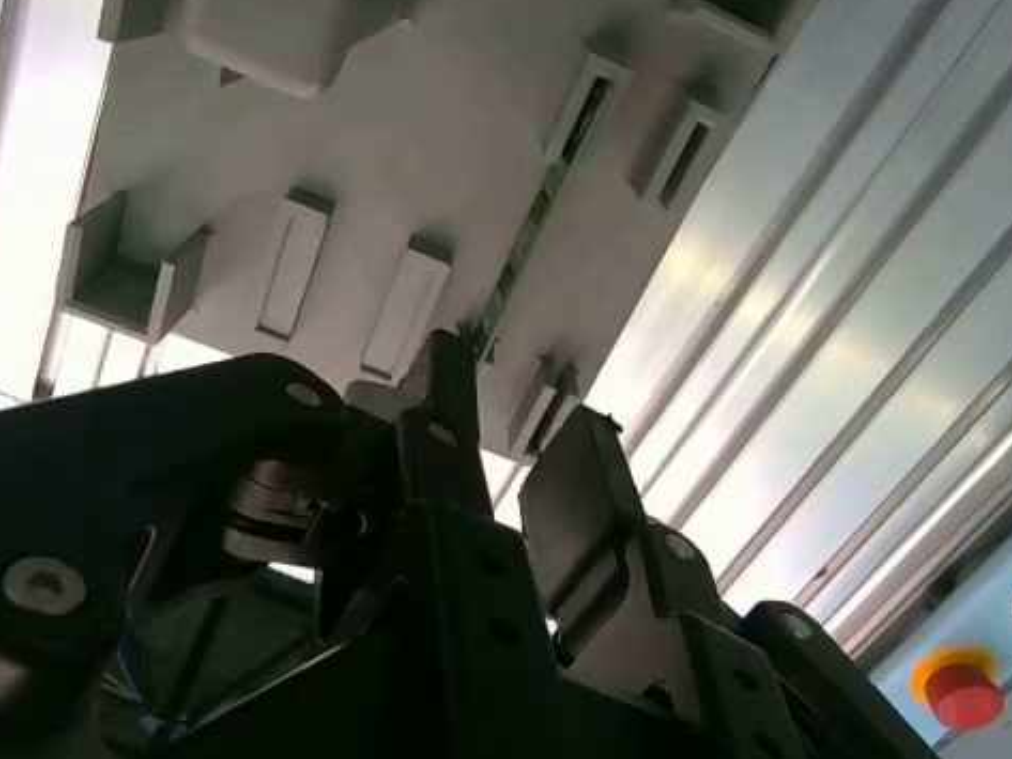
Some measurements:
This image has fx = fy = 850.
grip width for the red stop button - 0.027 meters.
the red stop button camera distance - 0.362 meters.
